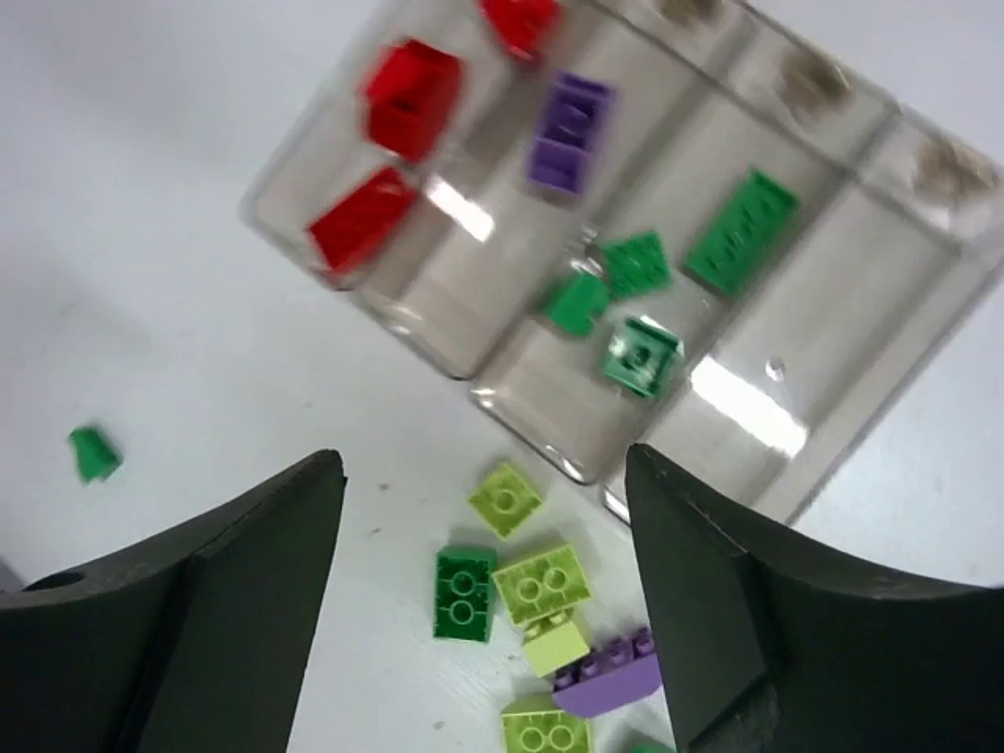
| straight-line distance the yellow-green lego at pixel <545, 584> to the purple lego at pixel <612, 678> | 5.8 centimeters |
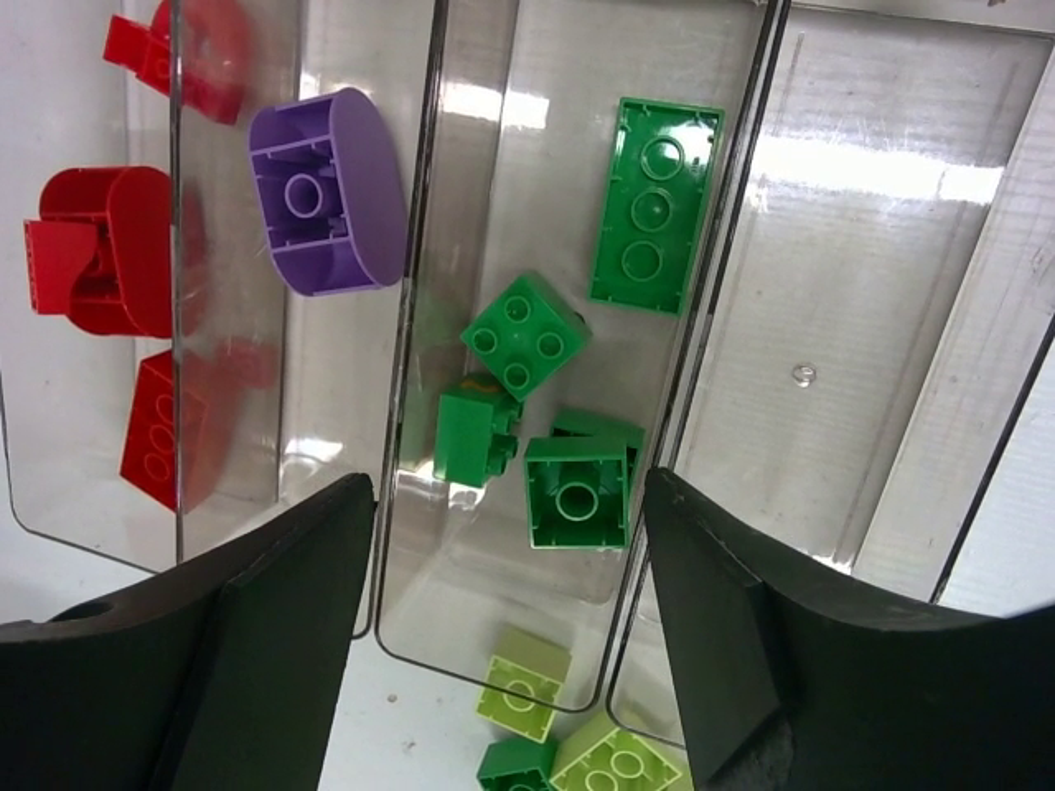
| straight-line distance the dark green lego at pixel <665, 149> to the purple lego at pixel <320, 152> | 10.6 centimeters |
